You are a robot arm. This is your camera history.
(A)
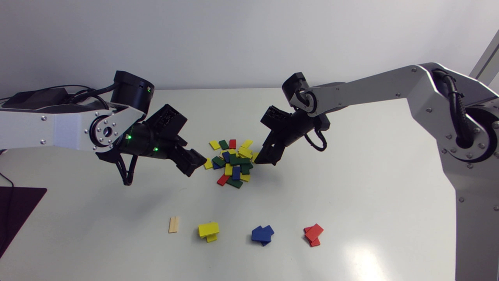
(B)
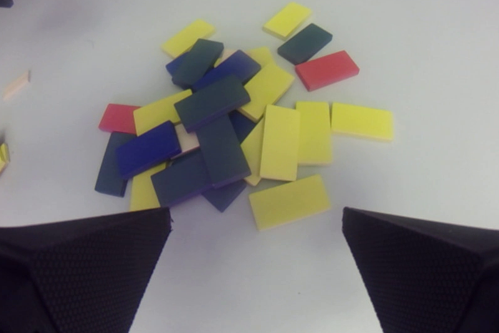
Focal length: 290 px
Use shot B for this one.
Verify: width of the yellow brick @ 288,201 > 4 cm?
nope
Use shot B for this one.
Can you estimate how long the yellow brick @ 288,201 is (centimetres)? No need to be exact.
4 cm
